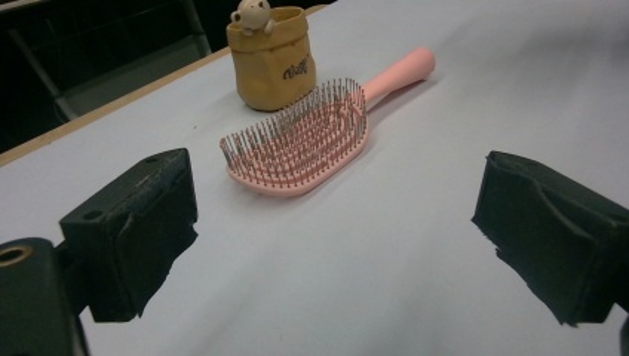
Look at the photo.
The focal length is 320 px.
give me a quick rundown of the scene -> A pink hairbrush lies bristles up on a white surface, with its handle pointing away to the right. Behind it is a tan sack-shaped holder with a small animal figure at its rim. Dark gripper fingers show at the left and right edges.
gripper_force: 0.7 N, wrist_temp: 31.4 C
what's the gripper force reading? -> The gripper force reads 0.7 N.
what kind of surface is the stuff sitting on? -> A plain, smooth white tabletop.
The spot at pixel [117, 309] nearer to the lens than the spot at pixel [146, 21]? -> Yep.
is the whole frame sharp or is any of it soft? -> It's a bit soft and grainy overall, with a blurry patch at the upper right.
what depth is the spot at pixel [536, 25] at
(Unit: millimetres) Just the number. -> 387
Say the depth of the spot at pixel [349, 239]. (Unit: millimetres) Just the number. -> 185
How far away from the viewer does the hairbrush at [304, 140] sit? (Unit: millimetres) Just the number. -> 243
